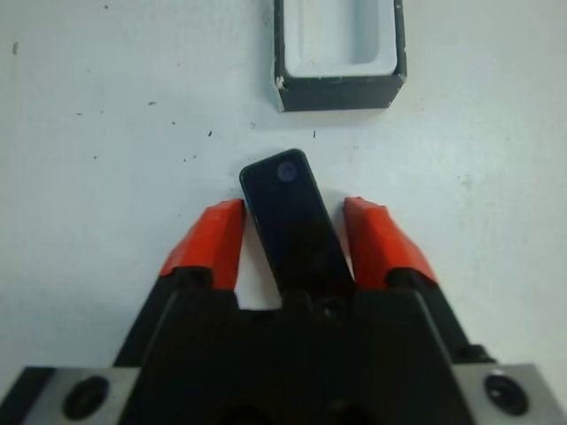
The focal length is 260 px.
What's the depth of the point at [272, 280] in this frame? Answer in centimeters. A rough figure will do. It's about 12 cm away.
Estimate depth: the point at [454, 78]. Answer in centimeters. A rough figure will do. I'd say 12 cm.
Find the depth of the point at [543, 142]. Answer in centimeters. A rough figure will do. Approximately 11 cm.
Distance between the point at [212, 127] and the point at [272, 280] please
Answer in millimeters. My estimate is 74 mm.
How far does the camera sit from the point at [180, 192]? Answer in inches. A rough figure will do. Close to 5 in.
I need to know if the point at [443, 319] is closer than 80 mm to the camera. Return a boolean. True
